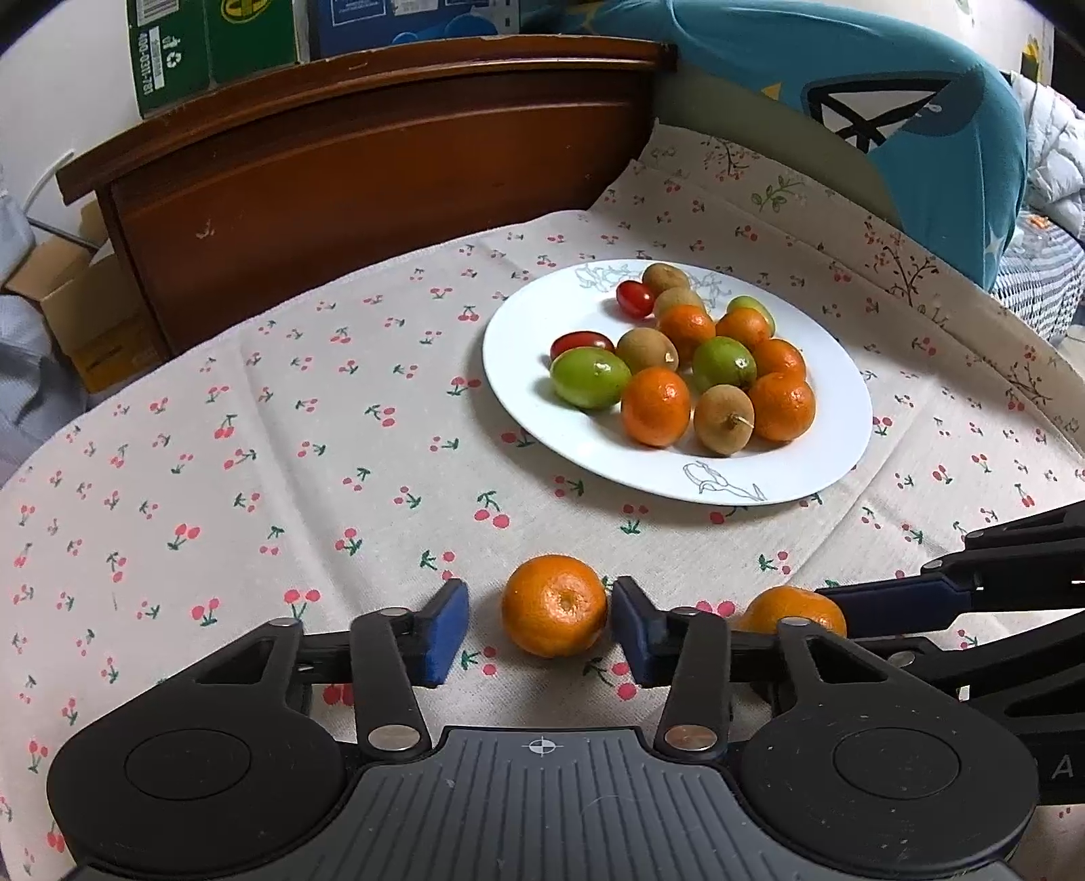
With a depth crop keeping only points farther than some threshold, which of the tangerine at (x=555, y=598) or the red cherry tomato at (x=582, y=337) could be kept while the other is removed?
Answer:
the red cherry tomato
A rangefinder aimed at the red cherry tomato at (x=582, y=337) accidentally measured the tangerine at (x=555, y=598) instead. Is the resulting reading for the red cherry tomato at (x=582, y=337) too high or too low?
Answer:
too low
